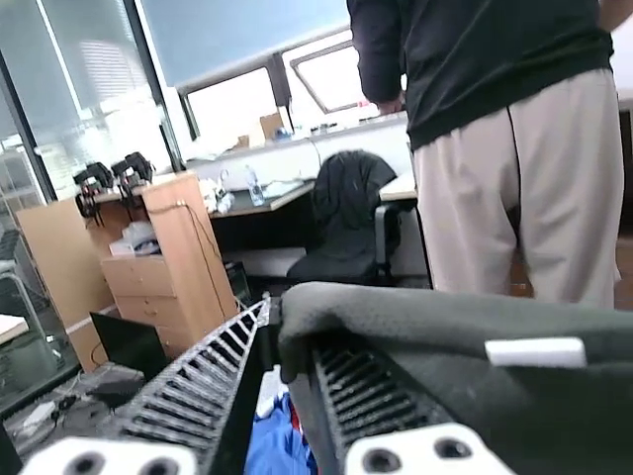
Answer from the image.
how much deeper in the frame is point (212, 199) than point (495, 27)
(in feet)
4.9 ft.
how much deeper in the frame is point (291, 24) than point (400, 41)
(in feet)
4.7 ft.
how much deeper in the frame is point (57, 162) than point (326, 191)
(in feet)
1.0 ft.
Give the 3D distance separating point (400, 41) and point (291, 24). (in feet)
Straight line: 5.3 ft.
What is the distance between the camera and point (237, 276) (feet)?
The camera is 7.5 ft from point (237, 276).
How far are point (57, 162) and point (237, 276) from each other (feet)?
~3.6 ft
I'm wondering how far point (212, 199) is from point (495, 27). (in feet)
About 5.4 ft apart.
